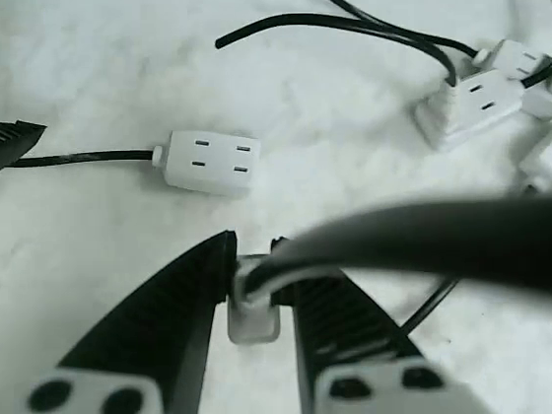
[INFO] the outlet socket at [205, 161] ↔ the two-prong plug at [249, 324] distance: 4.8 inches.
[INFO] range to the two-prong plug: 5.1 inches.
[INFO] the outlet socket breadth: 1.3 inches.
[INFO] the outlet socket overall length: 2.2 inches.
